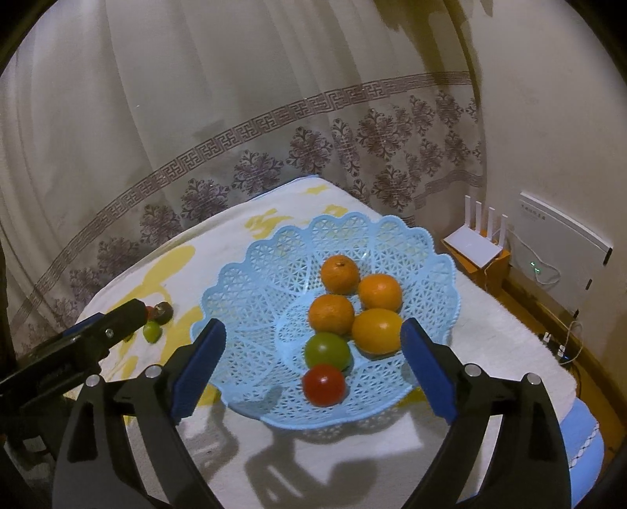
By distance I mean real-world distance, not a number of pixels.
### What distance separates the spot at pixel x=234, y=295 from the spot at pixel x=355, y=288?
I'd say 121 mm.

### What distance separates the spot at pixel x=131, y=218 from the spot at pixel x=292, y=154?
I'd say 475 mm.

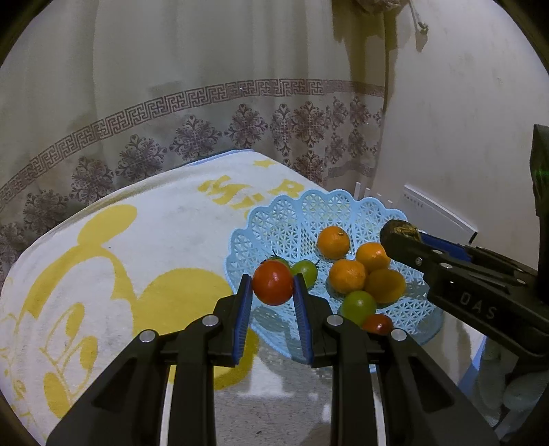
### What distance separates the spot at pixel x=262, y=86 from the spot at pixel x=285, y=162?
I'd say 236 mm.

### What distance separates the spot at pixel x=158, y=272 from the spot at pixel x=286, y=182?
I'd say 262 mm.

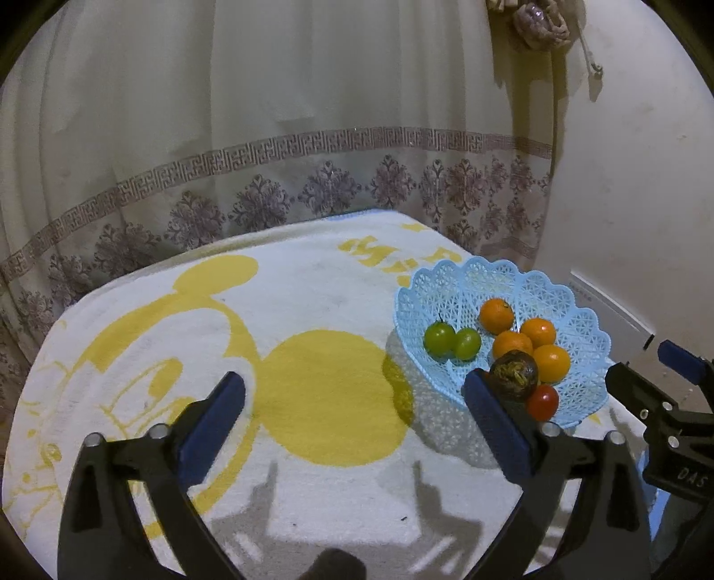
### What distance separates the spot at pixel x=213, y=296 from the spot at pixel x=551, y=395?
I'd say 407 mm.

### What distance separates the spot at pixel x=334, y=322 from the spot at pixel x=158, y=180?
I'd say 449 mm.

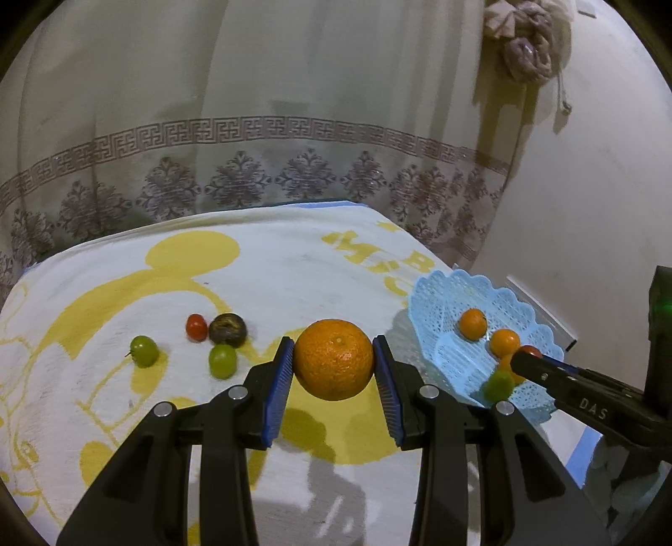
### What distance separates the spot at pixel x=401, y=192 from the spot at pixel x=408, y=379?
I'd say 581 mm.

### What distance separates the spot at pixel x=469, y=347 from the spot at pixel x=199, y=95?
I'd say 578 mm.

